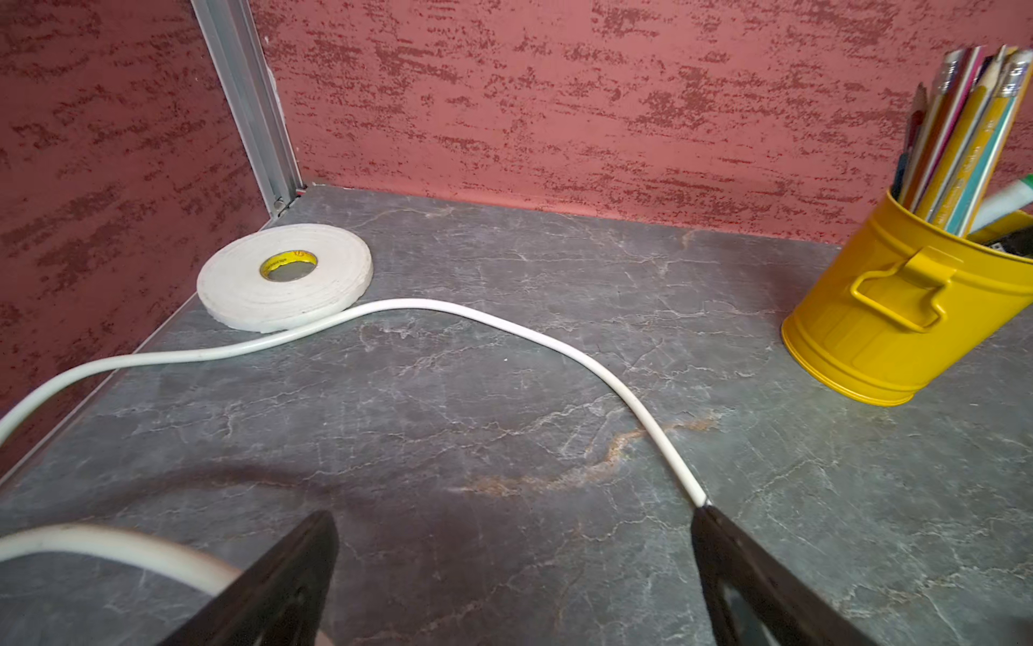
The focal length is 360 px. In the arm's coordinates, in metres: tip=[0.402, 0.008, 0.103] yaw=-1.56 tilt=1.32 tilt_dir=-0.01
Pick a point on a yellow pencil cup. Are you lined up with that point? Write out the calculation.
Yellow pencil cup: at (916, 292)
Going straight down, the gripper lands at: (493, 617)
Error right in the image ≈ 0.238 m
Error up in the image ≈ 0.131 m
Image right, in the arm's axes = (cos(yaw), sin(yaw)) = (cos(-1.56), sin(-1.56)) = (0.011, -1.000)
Image up, in the arm's axes = (-sin(yaw), cos(yaw)) = (1.000, 0.011)
Move = error right × image right + error up × image up = 0.238 × (0.011, -1.000) + 0.131 × (1.000, 0.011) = (0.134, -0.237) m
New position = tip + move = (0.402, 0.008) + (0.134, -0.237) = (0.536, -0.229) m
Length of the move = √(0.134² + (-0.237)²) = 0.272 m
Lined up (within 0.02 m)? 0.272 ≥ 0.02, so no
